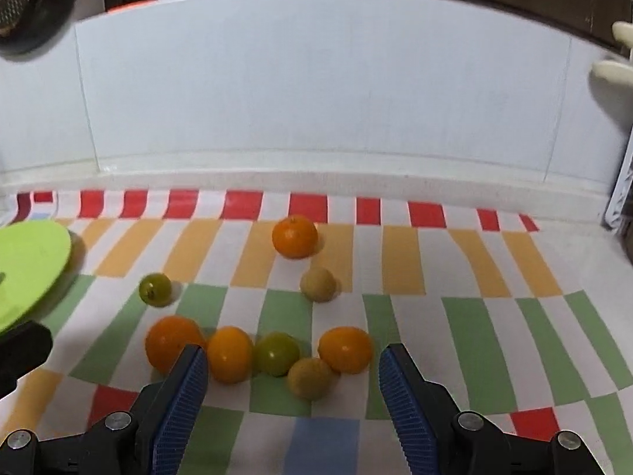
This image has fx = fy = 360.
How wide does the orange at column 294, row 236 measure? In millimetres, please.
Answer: about 45 mm
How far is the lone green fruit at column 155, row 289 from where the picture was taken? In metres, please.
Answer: about 0.271 m
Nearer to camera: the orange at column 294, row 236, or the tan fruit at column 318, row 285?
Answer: the tan fruit
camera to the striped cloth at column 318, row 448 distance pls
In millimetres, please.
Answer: about 184 mm
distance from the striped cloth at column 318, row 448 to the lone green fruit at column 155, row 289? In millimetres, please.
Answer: about 172 mm
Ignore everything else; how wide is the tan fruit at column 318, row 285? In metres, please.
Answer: about 0.030 m
